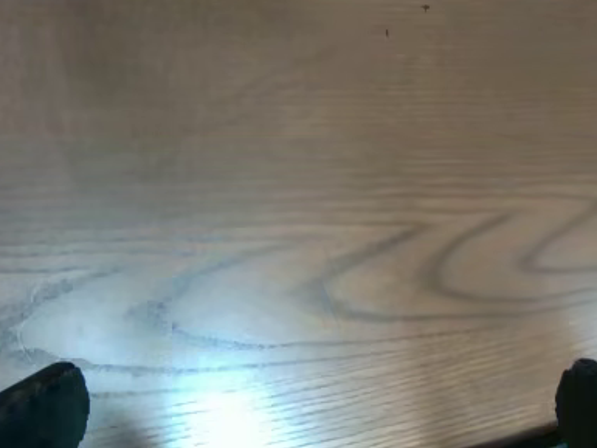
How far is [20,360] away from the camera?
12.24 inches

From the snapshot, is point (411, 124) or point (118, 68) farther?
point (411, 124)

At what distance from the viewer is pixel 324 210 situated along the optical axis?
361 mm

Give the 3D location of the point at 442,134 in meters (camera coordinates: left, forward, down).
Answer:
(-0.112, 0.383, -0.070)

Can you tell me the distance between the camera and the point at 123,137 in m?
0.314

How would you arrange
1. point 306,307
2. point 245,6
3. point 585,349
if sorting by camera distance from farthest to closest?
point 585,349 > point 306,307 > point 245,6

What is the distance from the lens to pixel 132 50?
1.015 feet

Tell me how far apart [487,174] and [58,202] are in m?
0.312

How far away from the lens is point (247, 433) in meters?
0.362

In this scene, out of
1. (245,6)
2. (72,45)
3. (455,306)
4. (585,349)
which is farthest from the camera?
(585,349)

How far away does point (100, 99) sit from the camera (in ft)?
1.008

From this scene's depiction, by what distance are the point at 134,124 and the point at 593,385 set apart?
29.1cm

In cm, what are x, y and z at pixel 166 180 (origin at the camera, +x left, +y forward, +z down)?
(8.4, 32.5, -2.8)

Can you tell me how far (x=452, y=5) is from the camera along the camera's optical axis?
14.72 inches

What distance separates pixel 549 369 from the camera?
44.5 cm

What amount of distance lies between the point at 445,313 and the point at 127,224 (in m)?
0.251

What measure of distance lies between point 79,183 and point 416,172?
0.765ft

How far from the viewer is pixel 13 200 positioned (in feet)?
0.982

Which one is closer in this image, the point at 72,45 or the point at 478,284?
the point at 72,45

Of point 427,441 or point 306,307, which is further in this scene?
point 427,441

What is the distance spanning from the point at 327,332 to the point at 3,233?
21.9cm

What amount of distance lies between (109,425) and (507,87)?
38.4 centimetres

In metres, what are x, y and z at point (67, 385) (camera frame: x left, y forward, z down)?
(0.043, 0.096, 0.030)
